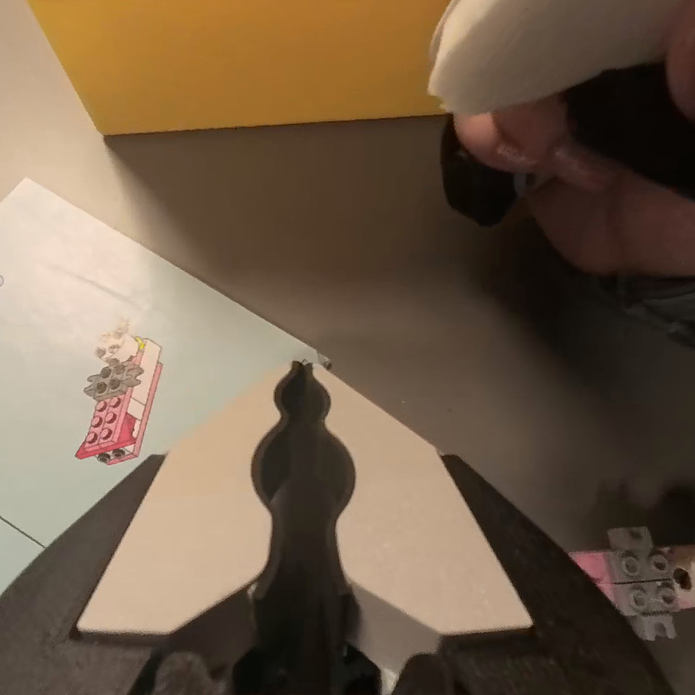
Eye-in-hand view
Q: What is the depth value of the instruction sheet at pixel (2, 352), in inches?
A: 5.6 inches
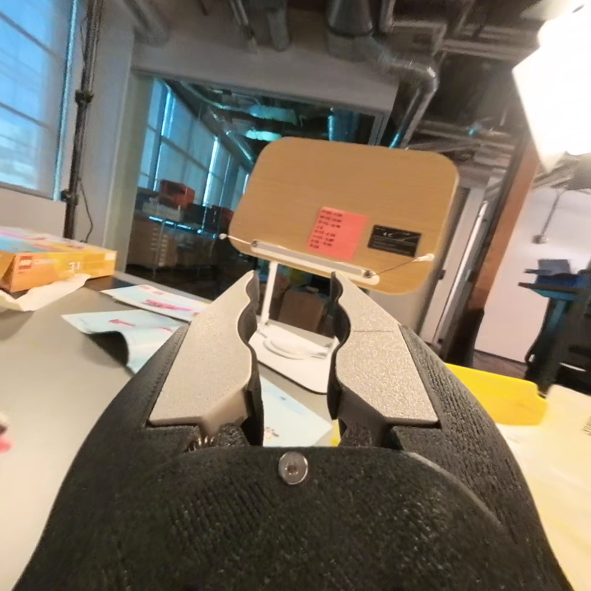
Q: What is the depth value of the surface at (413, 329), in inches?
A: 157.5 inches
